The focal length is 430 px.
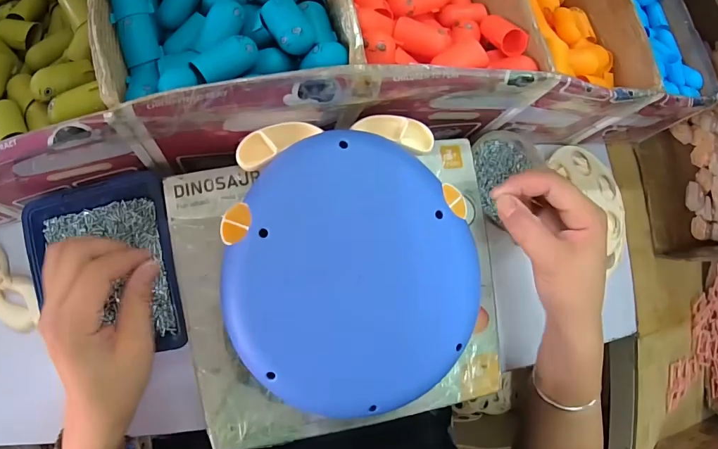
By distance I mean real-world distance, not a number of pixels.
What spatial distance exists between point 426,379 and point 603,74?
0.293m

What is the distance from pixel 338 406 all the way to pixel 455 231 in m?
0.118

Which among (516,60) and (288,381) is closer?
(288,381)

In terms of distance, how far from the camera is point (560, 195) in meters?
0.241

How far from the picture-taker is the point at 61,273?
0.613ft

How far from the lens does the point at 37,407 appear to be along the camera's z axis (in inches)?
10.40

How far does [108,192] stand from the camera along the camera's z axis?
26.7 cm

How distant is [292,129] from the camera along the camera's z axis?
0.243 metres

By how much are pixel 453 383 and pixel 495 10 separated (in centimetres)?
27.3

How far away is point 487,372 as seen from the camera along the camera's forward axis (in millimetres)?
290

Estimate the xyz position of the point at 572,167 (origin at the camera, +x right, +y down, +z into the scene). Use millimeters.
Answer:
(219, -65, 402)

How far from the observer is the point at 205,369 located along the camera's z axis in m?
0.244

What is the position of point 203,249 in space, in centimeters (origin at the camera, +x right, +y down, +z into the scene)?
(-9.4, 1.4, 25.2)

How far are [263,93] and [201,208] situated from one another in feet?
0.287

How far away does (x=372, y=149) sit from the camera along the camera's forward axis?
0.241m

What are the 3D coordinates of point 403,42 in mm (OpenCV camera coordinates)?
(31, -113, 250)

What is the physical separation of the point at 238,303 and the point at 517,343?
0.886 feet

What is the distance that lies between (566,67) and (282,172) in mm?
206

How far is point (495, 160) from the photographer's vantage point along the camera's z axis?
351 millimetres
